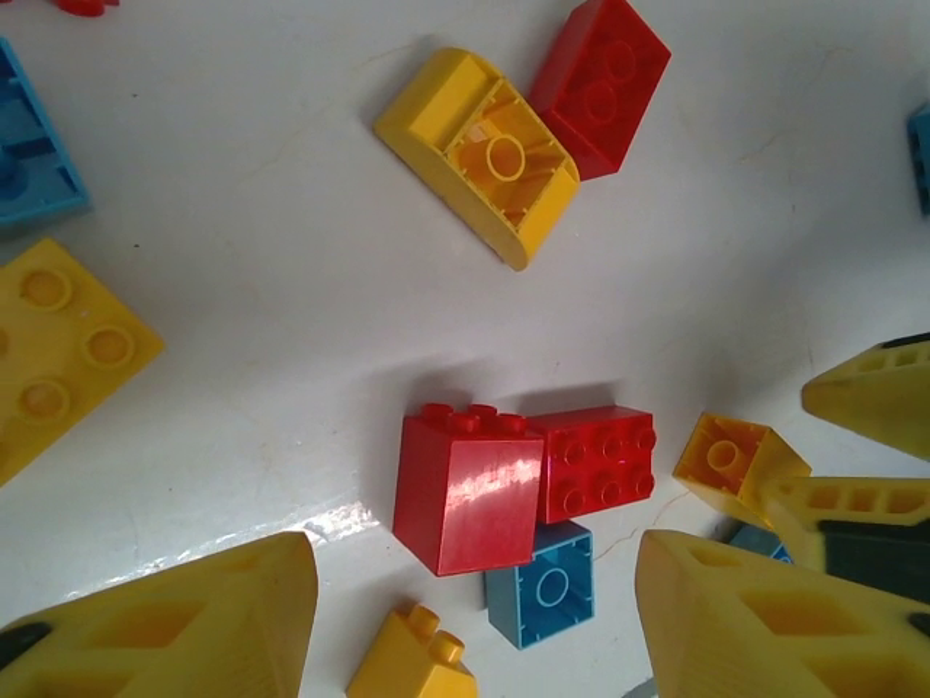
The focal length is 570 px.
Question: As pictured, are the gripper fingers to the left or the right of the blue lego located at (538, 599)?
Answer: left

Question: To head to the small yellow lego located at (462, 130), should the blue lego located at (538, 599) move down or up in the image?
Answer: up

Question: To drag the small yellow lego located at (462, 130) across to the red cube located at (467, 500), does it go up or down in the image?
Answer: down

